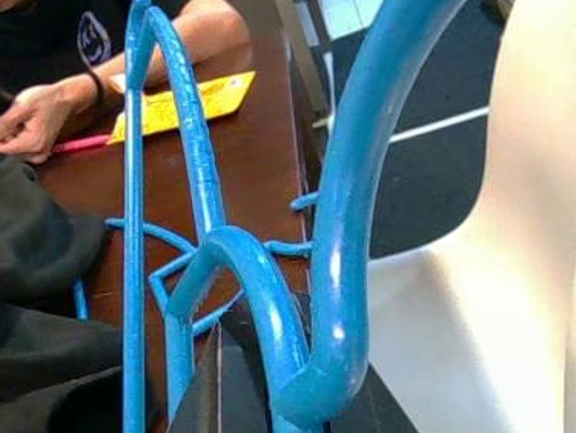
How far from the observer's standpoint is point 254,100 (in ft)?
1.974

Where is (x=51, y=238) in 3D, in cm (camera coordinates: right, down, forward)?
(-15.5, 1.4, 39.5)

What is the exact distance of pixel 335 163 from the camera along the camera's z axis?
63 mm

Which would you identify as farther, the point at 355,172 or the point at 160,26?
the point at 160,26

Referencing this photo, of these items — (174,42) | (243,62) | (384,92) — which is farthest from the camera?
(243,62)

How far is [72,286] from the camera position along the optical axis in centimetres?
38.5

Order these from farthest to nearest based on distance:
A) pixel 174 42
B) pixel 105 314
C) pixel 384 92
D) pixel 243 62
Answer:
pixel 243 62
pixel 105 314
pixel 174 42
pixel 384 92

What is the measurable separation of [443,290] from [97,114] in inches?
18.18

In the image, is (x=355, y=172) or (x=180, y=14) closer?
(x=355, y=172)

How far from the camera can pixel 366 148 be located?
61 mm

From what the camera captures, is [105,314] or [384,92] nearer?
[384,92]

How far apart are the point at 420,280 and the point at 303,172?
0.393 m

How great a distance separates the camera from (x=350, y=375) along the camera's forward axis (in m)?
0.064

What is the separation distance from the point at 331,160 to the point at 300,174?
368 mm

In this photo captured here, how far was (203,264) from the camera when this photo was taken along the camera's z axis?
4.27 inches

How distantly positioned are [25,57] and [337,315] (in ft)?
3.181

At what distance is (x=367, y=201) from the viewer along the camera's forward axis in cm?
6.4

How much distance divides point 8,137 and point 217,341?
65.5 cm

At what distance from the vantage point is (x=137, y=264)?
0.607 ft

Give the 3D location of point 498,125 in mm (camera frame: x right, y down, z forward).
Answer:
(202, -89, 636)

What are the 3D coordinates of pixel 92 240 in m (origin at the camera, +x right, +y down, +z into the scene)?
(-0.136, 0.016, 0.424)

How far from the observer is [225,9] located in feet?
2.718

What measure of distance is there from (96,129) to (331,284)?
0.698m
